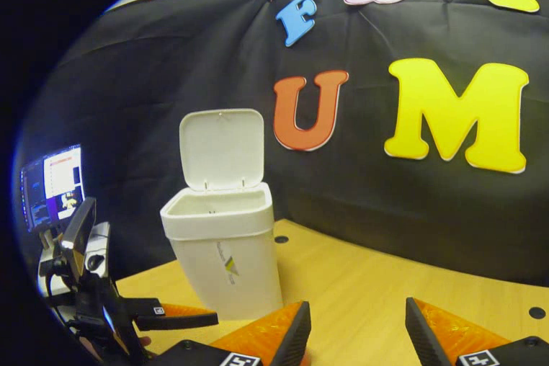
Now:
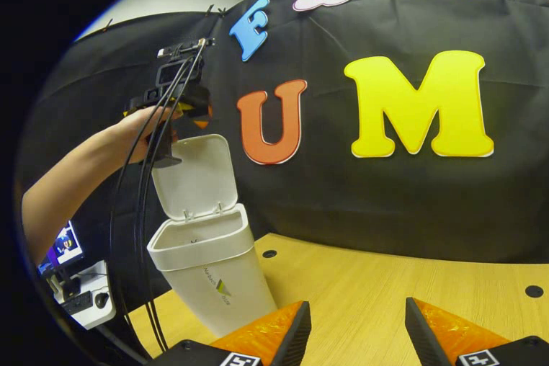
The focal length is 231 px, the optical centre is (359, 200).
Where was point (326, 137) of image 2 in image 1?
[360, 131]
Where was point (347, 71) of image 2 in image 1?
[392, 69]
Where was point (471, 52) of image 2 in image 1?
[516, 67]
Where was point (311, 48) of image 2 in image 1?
[357, 42]
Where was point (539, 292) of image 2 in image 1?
[541, 314]
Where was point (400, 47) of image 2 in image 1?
[448, 52]
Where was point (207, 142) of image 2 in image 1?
[242, 116]
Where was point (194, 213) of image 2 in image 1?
[214, 185]
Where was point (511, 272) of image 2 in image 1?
[518, 292]
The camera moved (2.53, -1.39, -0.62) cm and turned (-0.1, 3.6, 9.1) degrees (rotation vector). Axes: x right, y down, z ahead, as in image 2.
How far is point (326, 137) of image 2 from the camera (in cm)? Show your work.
Same point in image 1: (360, 131)
Lens distortion: too large to triangulate
Depth by eye ≈ 61.9 cm
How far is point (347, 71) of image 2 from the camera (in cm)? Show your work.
Same point in image 1: (392, 69)
Lens distortion: too large to triangulate
Depth by eye ≈ 53.3 cm
